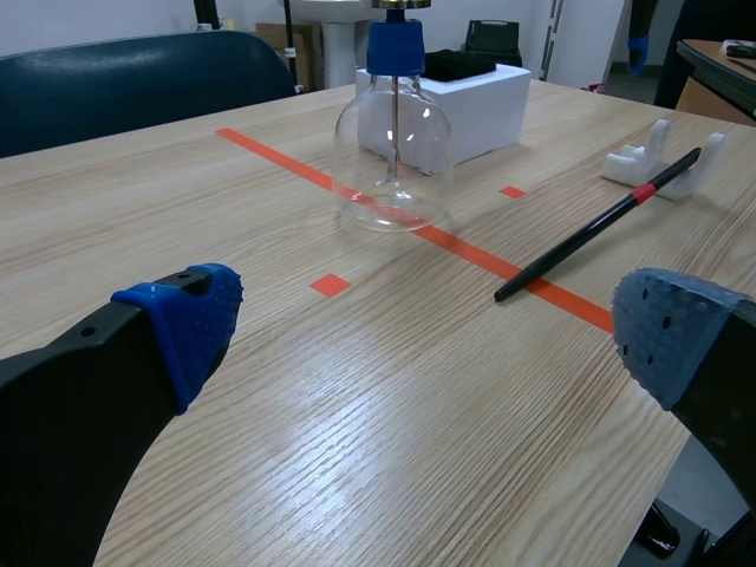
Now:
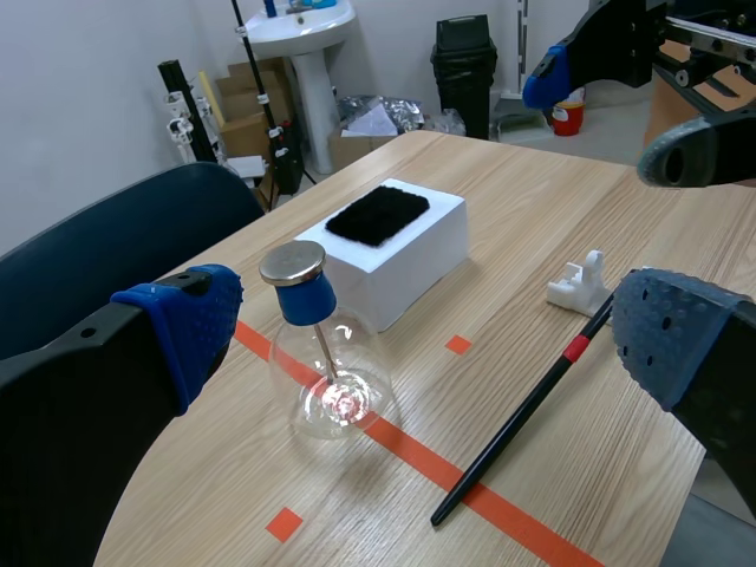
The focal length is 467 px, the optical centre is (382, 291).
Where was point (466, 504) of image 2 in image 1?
[529, 292]
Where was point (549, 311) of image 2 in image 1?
[604, 183]
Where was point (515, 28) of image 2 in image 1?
[543, 43]
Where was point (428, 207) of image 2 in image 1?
[494, 69]
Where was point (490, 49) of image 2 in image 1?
[517, 55]
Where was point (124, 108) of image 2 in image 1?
[150, 26]
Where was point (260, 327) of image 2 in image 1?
[303, 158]
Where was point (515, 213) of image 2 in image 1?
[563, 122]
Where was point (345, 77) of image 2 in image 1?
hidden
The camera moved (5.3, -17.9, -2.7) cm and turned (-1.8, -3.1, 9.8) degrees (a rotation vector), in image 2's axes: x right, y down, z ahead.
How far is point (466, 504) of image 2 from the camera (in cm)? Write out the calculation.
In image 1: (529, 292)
Lens distortion: small
Corrected for the turn = (529, 292) rotated by (1.8, 3.1, -9.8) degrees = (554, 250)
Shift in y = 250 − 504 = -254 px
Pixels from centre = 250 − 291 = -41 px
Depth = (focal length × move down − pixels from centre × move ahead) / shift = (467 × (-17.9) − (-41) × (-2.7)) / (-254) = (-8359.3 − 110.7) / (-254) = -8470 / (-254) = 33.3 cm
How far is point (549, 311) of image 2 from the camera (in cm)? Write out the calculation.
In image 1: (604, 183)
Lens distortion: small
Corrected for the turn = (604, 183) rotated by (1.8, 3.1, -9.8) degrees = (614, 124)
Shift in y = 124 − 311 = -187 px
Pixels from centre = 124 − 291 = -167 px
Depth = (focal length × move down − pixels from centre × move ahead) / shift = (467 × (-17.9) − (-167) × (-2.7)) / (-187) = (-8359.3 − 450.9) / (-187) = -8810.2 / (-187) = 47.1 cm
